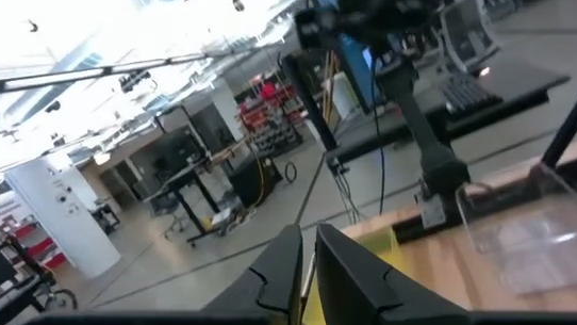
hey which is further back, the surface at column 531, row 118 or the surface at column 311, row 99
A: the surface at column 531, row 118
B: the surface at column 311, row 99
A
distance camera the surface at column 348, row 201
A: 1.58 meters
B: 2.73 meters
A
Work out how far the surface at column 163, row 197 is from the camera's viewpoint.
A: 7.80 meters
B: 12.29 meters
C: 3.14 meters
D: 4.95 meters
D
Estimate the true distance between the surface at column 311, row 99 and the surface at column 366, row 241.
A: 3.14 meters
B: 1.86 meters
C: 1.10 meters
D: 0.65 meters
D
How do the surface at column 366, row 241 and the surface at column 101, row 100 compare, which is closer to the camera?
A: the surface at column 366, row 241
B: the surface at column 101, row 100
A
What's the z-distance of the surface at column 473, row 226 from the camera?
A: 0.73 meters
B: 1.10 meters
A
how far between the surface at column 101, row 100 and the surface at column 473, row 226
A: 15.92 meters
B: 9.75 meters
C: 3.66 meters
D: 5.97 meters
D
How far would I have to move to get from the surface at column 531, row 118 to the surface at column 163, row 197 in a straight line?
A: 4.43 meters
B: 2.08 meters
A
